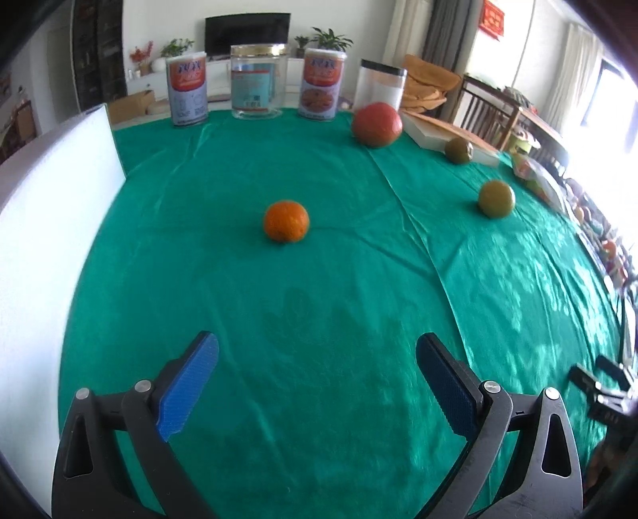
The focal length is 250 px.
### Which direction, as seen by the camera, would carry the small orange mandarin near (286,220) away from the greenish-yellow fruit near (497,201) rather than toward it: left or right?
Left.

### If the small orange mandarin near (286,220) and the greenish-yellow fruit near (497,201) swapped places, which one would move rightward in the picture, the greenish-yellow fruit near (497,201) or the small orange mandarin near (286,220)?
The small orange mandarin.

